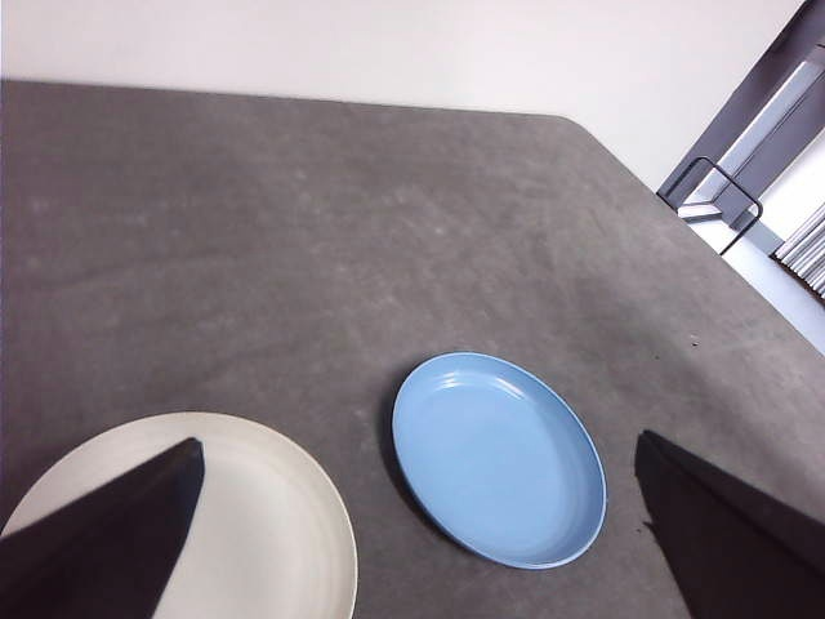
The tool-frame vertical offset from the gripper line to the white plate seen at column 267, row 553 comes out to 0.22m down.
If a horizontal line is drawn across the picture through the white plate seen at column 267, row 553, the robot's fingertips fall above it.
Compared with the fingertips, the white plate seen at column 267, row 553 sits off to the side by 0.10m to the left.
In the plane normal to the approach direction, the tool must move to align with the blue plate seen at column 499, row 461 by 0.07m to the right and 0.23m down.
